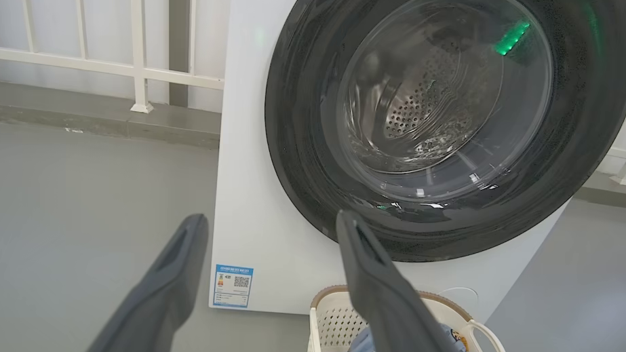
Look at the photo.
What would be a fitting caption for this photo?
A gripper reaches toward a laundry basket in front of a front-loading washing machine.

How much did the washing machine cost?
Can't tell from the photo

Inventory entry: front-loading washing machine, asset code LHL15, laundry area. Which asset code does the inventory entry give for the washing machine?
The inventory entry gives the asset code LHL15.

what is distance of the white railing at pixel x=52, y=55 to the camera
1001 mm

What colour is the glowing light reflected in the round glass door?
Green

